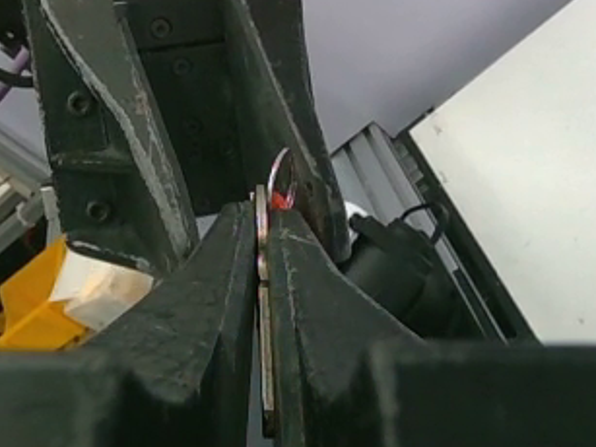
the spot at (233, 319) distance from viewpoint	9.7 cm.
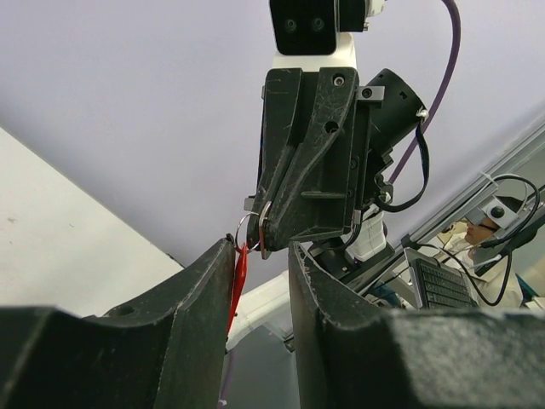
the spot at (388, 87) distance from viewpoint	27.2 cm.
